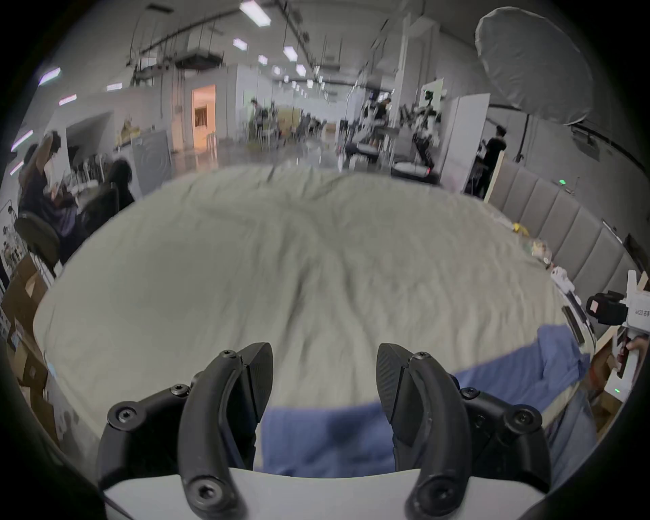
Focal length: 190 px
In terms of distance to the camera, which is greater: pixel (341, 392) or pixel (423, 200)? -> Pixel (423, 200).
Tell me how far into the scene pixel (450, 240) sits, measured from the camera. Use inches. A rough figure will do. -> Approx. 19 inches.
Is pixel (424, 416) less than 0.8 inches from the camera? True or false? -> False.
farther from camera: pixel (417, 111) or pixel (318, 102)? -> Pixel (318, 102).
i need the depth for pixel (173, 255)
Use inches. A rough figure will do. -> Approx. 13 inches.
